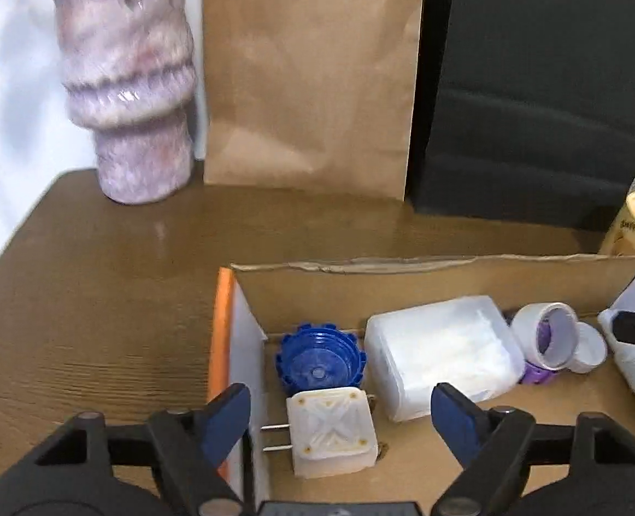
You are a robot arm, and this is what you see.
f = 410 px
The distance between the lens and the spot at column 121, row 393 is 234 millimetres.
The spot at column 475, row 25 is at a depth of 276 millimetres.
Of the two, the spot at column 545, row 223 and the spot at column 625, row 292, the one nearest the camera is the spot at column 625, row 292.
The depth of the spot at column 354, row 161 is 385 millimetres.
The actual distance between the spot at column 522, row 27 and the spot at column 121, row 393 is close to 412 millimetres.
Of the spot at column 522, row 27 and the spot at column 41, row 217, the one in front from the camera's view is the spot at column 522, row 27.
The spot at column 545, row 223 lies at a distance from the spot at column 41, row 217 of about 555 millimetres.
